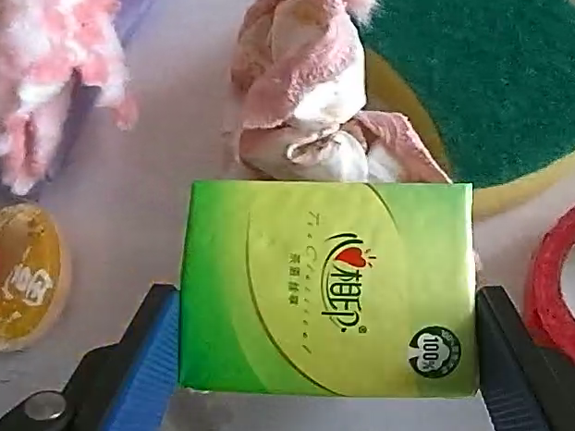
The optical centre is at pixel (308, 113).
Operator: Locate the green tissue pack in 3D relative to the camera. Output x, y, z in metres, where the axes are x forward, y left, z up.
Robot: [0.112, 0.002, -0.029]
